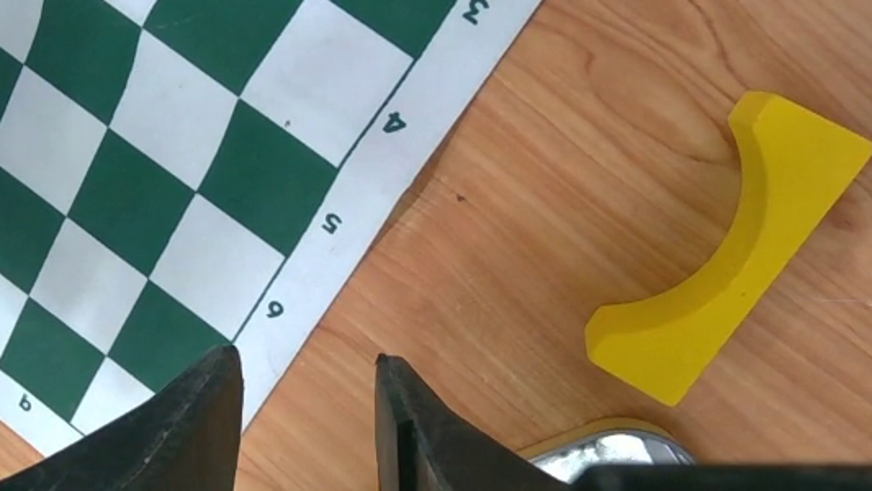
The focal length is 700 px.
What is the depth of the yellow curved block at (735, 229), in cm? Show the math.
True size ≈ 7.5 cm
Endpoints: (630, 385), (815, 113)
Size in pixels = sqrt((815 - 630)^2 + (385 - 113)^2) = 329 px
Distance from the camera = focal length * true size / size in pixels = 700 * 7.5 / 329 = 16.0 cm
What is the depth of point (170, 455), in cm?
8.8
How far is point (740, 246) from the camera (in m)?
0.171
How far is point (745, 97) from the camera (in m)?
0.172
